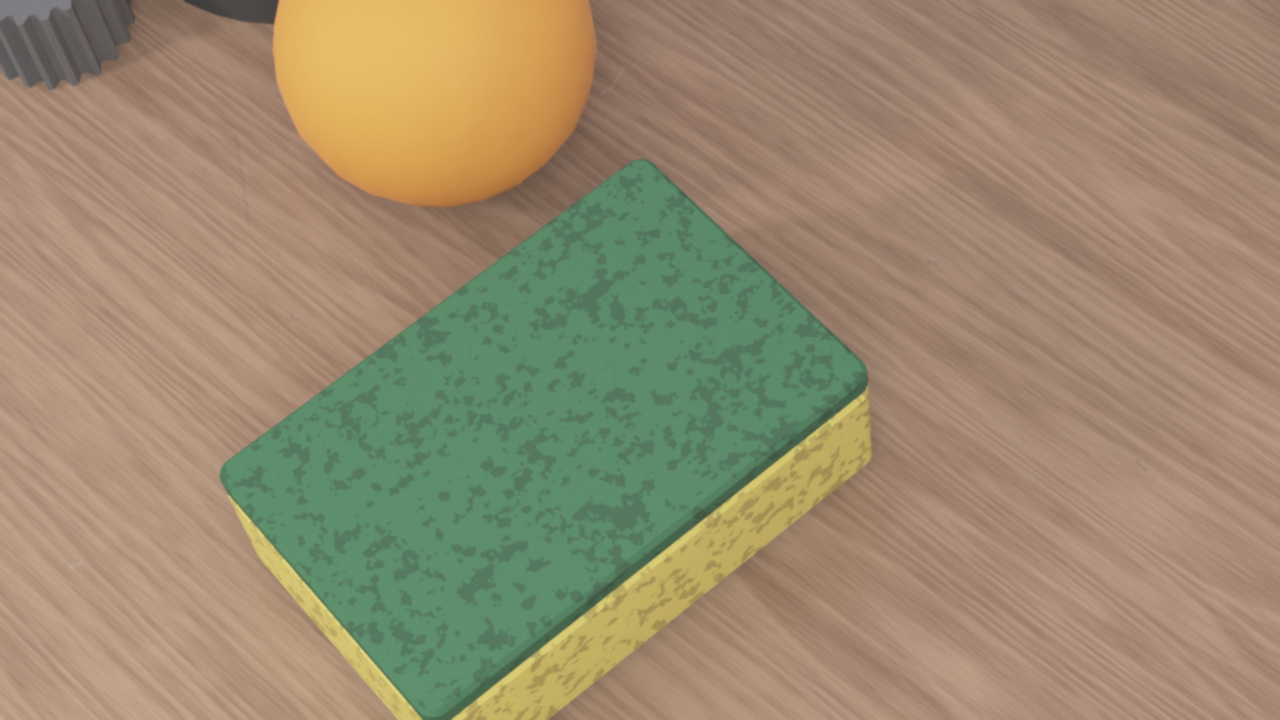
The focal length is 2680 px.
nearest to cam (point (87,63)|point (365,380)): Point (365,380)
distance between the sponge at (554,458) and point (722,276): 50 mm
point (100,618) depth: 534 mm
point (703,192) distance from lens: 571 mm
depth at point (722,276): 519 mm
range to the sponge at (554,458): 502 mm
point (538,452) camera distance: 503 mm
